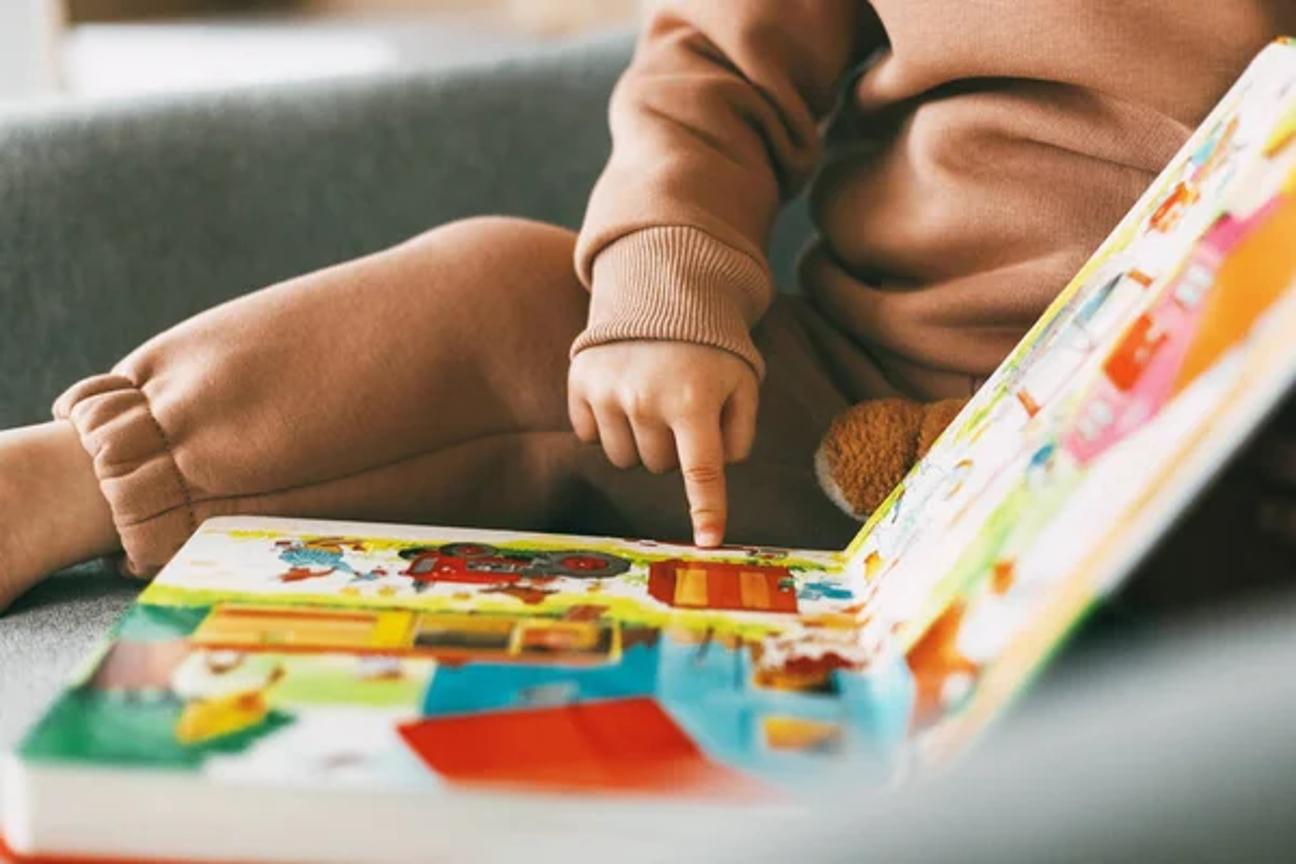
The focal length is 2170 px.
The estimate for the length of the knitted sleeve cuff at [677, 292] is 6.3 cm.
